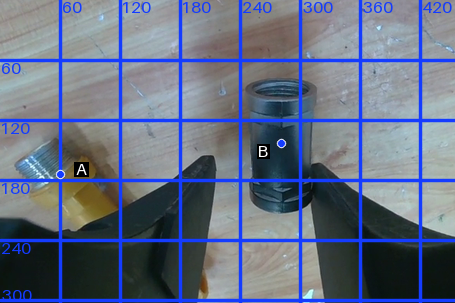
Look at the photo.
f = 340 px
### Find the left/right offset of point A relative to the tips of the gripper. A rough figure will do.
left by 8 cm

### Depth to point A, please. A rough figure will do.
roughly 14 cm

